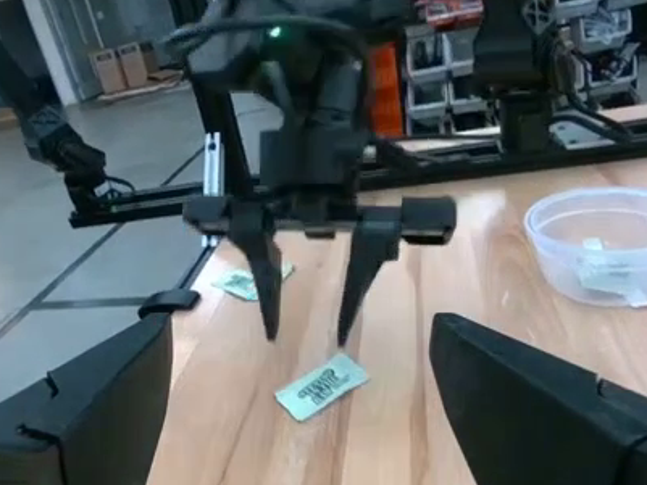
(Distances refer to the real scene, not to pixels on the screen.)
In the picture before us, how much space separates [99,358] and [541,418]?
0.213 feet

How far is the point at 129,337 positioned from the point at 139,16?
201.10 inches

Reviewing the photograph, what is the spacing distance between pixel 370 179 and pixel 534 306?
0.287m

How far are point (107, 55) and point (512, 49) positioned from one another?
482.6 centimetres

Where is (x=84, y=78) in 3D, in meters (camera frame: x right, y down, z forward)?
(-2.229, -1.542, 4.633)

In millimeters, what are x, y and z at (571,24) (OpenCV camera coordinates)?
(834, -741, 1911)

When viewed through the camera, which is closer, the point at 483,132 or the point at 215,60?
the point at 215,60

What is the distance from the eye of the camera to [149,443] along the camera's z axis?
87mm

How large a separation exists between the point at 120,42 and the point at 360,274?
4.963 meters

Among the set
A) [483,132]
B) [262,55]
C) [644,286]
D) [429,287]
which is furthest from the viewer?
[483,132]

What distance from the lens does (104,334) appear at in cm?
189.9

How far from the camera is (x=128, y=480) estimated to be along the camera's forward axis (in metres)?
0.077

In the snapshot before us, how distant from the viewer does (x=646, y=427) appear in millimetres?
66

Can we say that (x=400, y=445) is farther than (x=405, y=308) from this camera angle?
No

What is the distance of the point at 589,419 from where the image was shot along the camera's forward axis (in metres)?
0.069

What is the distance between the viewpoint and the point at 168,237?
2.596 meters

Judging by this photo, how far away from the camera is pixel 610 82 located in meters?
1.954

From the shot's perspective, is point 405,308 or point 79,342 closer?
point 405,308

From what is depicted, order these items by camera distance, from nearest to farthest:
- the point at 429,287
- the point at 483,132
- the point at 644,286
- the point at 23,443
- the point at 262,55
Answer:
the point at 23,443 < the point at 262,55 < the point at 644,286 < the point at 429,287 < the point at 483,132

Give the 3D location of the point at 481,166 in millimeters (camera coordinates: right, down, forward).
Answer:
(177, -86, 628)

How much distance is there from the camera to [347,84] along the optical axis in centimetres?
32.6

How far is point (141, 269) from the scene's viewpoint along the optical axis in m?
2.333

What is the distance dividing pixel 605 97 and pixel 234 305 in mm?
1946
